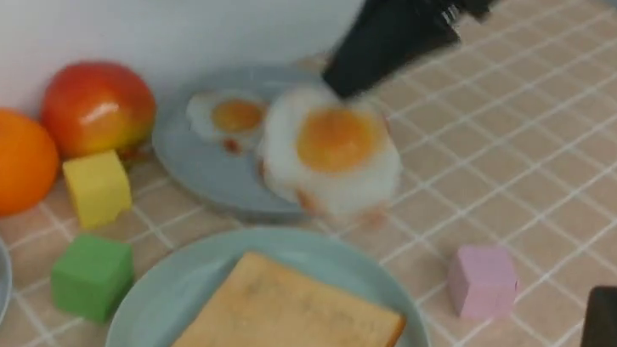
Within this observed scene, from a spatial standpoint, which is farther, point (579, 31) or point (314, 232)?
point (579, 31)

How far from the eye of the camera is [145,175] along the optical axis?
588 mm

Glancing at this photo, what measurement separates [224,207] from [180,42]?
15.6 cm

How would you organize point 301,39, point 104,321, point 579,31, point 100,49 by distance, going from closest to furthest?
point 104,321 < point 100,49 < point 301,39 < point 579,31

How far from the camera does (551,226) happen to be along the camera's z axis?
1.971ft

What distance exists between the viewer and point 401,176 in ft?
2.07

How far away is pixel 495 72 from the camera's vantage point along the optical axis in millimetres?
781

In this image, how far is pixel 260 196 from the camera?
1.867 ft

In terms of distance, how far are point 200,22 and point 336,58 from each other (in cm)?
23.0

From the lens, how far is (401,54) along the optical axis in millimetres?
412

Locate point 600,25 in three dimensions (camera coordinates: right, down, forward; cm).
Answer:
(33.9, -17.1, 87.4)

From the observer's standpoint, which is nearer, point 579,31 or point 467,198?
point 467,198

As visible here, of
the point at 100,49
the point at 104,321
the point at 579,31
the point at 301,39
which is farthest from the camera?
the point at 579,31

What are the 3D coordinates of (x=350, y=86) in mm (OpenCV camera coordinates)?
(24, -50, 436)

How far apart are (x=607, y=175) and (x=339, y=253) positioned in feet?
0.90

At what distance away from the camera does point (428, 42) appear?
15.84 inches

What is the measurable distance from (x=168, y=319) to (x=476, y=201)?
0.887 feet

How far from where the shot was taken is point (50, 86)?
55.3 cm

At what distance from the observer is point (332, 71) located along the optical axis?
0.44 metres

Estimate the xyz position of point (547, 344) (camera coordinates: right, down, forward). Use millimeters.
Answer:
(157, 112, 502)

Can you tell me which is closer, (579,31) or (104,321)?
(104,321)

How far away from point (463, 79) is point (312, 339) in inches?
16.30

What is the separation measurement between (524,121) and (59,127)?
0.42 m
